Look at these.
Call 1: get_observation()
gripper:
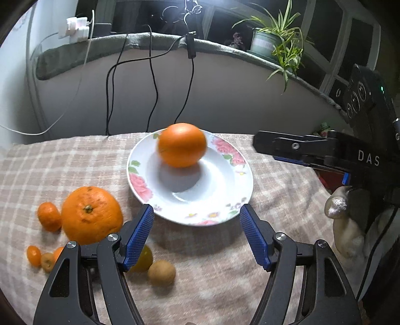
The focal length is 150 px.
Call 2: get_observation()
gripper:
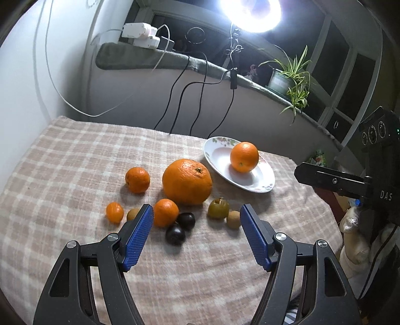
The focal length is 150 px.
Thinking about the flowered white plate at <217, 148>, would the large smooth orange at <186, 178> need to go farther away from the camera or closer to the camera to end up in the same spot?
farther

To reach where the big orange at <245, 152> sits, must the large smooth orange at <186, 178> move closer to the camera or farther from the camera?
farther

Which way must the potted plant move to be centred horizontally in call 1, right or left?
left

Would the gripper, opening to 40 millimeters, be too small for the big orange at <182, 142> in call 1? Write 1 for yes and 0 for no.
1

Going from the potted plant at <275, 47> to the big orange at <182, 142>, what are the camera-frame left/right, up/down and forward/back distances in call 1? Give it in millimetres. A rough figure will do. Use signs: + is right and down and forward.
(-216, +268, -64)

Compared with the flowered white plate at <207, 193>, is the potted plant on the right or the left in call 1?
right

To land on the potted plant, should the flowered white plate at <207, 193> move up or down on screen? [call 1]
up

